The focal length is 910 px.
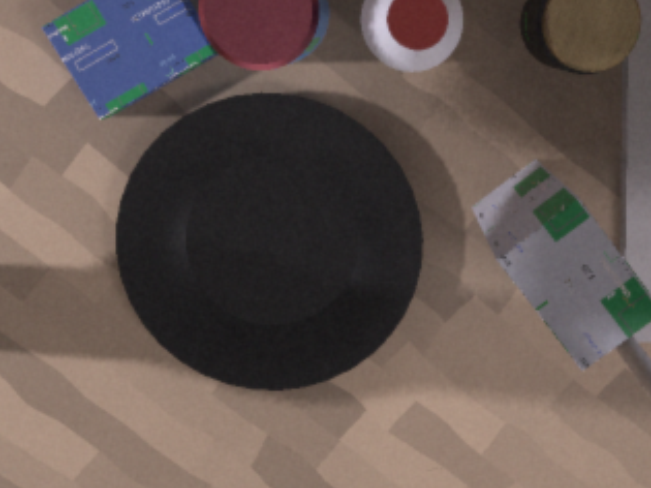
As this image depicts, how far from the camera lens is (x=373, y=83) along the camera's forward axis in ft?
2.201

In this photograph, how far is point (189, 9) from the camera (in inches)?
25.40

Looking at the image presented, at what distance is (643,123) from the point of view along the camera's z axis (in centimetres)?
64.9

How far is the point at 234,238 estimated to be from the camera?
701mm

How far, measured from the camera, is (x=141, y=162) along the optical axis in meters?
0.679

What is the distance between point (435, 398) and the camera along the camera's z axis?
2.381 feet

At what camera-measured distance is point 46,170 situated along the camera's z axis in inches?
27.65
